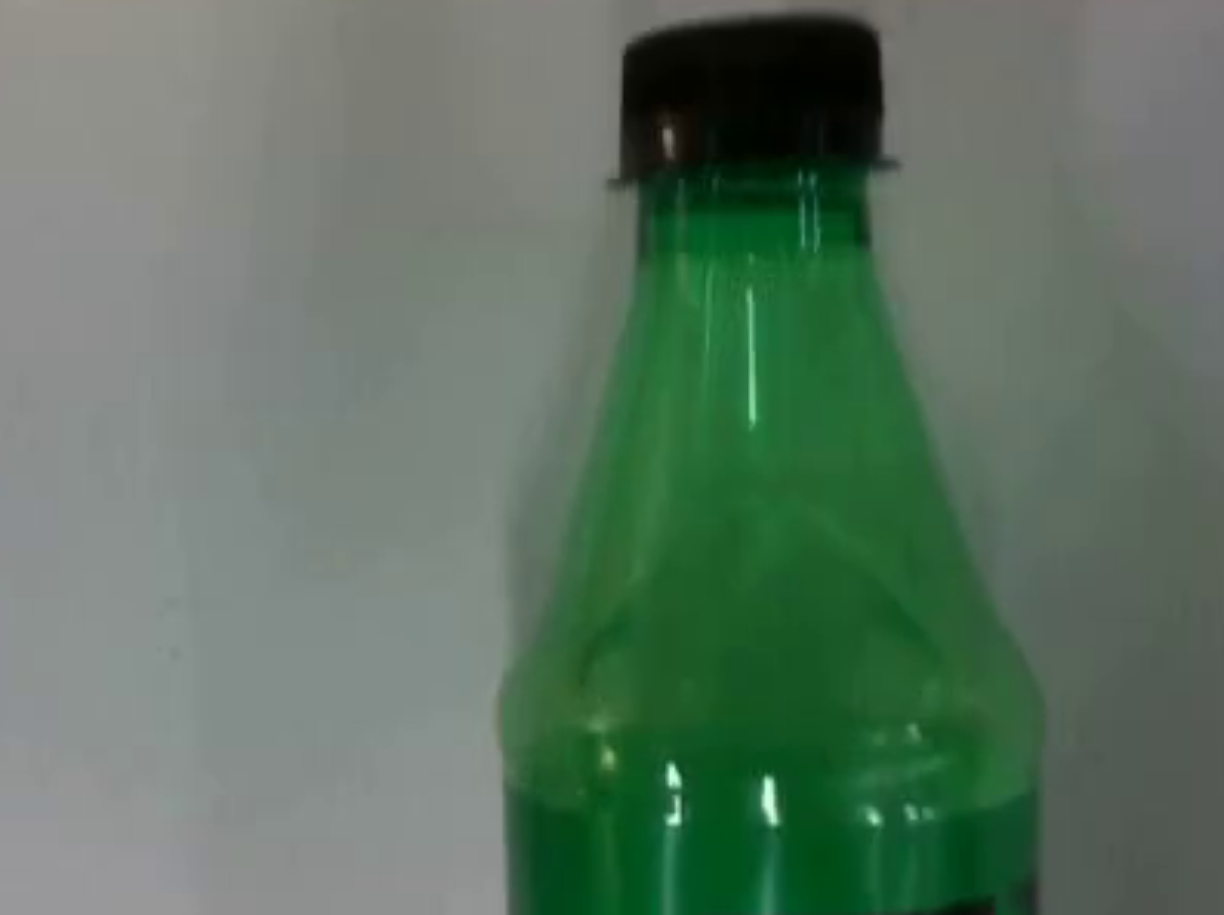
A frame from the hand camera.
If the photo were flipped upside down, which of the dark cap located at <735, 90> or the green bottle located at <769, 703> would end up nearer the top edge? the green bottle
In a NumPy image array indexed as img[row, col] with row 0 at the top, is the row index of the dark cap located at <735, 90> smaller than that of the green bottle located at <769, 703>? yes
